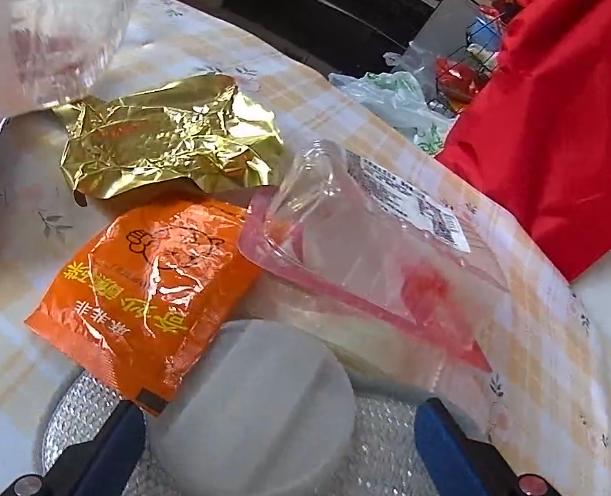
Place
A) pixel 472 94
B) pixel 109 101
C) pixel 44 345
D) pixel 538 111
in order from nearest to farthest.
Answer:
pixel 44 345, pixel 109 101, pixel 538 111, pixel 472 94

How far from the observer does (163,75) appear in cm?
29.3

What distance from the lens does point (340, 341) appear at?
14.4 centimetres

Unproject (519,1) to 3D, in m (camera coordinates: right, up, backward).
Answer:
(0.292, 0.346, -0.409)

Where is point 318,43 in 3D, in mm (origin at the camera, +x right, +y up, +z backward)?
(70, 966, -1701)

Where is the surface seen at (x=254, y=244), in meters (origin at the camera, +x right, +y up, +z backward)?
(-0.021, 0.002, -0.165)

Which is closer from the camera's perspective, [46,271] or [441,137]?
[46,271]

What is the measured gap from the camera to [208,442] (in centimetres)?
9.9

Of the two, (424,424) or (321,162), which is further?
(321,162)

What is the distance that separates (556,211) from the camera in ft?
1.310

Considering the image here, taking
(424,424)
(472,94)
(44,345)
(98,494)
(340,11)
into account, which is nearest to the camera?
(98,494)

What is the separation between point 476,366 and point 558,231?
325 millimetres

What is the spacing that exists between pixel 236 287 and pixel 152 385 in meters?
0.053

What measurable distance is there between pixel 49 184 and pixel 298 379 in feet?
0.537

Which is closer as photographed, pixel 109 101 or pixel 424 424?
pixel 424 424

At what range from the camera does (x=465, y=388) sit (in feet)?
0.522

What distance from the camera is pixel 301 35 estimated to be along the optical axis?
5.597ft

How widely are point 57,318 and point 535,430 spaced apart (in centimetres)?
31.0

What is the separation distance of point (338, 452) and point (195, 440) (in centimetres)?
4.1

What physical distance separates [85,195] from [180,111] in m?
0.085

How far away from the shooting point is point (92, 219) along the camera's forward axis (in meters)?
0.178

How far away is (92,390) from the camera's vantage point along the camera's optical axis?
0.365ft

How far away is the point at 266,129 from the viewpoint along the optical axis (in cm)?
23.5
